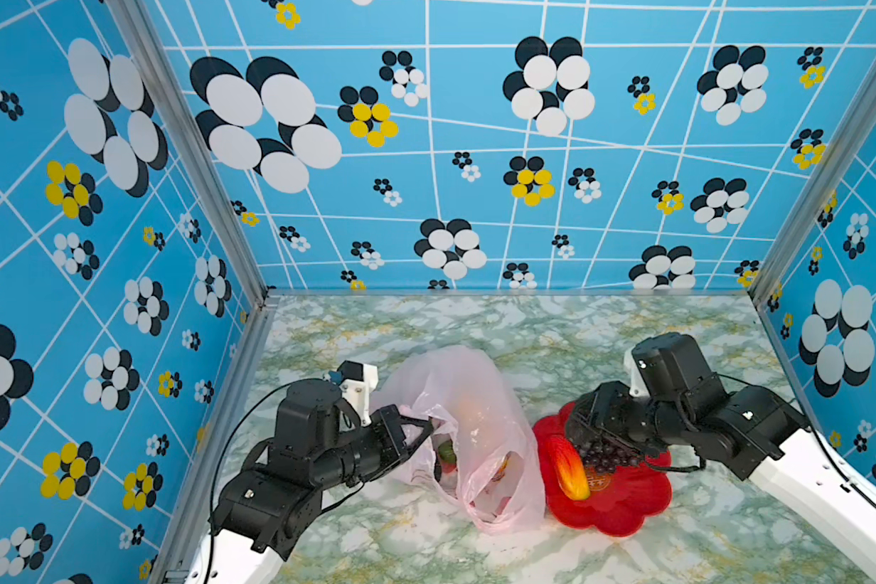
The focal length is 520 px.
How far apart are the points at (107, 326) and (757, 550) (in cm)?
107.8
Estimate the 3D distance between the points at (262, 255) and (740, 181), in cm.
103.2
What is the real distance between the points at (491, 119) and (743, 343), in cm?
70.8
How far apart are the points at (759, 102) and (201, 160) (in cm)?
101.8
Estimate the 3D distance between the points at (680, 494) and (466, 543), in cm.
38.1
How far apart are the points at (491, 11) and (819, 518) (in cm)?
81.1
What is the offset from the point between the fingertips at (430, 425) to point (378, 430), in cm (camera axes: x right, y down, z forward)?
-5.5, -0.8, -8.7
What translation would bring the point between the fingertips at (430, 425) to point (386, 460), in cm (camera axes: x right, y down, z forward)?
-4.5, 2.7, -9.1
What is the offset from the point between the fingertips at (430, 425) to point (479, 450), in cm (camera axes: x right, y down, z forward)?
6.8, 5.6, 10.5
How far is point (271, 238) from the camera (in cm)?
116.3
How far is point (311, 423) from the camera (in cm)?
53.0
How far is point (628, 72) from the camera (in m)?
0.89
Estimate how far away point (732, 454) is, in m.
0.50
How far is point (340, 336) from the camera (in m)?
1.15
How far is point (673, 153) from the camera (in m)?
1.00
